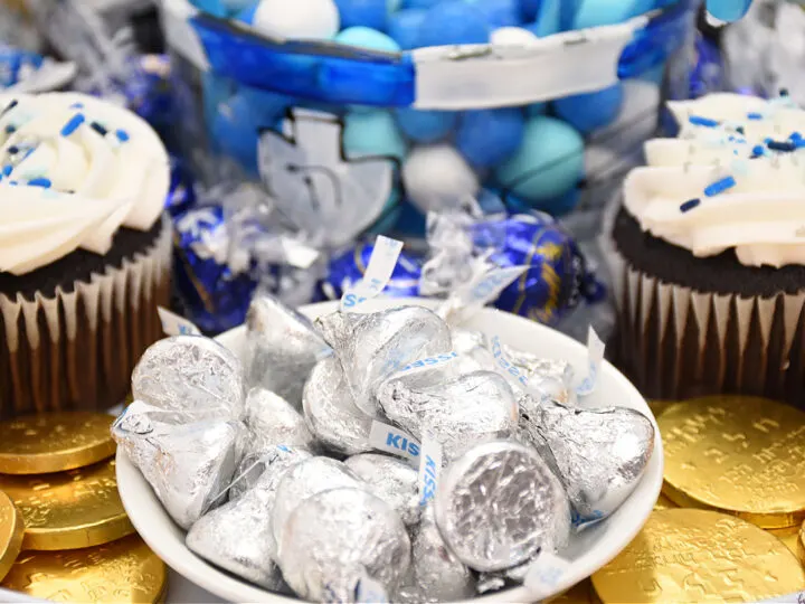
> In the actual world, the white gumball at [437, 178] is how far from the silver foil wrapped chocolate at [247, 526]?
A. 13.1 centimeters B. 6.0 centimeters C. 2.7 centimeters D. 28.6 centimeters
A
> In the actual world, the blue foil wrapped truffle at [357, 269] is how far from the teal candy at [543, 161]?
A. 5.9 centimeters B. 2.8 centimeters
A
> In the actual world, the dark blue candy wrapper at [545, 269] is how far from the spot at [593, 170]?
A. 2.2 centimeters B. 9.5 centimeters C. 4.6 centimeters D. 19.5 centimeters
C
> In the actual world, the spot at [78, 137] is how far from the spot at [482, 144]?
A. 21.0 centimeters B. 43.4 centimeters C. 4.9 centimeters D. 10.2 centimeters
D
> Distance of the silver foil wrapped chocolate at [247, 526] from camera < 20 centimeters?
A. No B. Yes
A
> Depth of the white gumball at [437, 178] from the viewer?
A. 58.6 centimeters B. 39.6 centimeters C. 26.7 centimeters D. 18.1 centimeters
B
